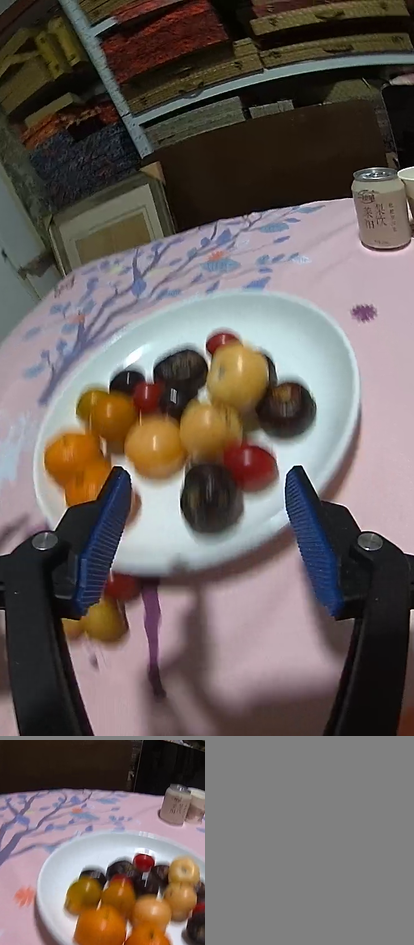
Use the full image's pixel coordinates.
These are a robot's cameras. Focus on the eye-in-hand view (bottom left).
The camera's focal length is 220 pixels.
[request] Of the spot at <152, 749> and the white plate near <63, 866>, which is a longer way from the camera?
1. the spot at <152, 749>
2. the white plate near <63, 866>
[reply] 1
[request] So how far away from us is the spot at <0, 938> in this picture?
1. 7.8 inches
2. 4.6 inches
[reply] 1
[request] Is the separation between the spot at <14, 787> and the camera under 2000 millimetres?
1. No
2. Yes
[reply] 2
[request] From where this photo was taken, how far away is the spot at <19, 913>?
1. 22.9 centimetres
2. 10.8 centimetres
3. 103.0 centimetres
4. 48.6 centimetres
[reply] 1
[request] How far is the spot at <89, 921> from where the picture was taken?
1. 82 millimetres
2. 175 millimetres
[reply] 2
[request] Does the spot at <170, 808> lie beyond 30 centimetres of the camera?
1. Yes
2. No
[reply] 1
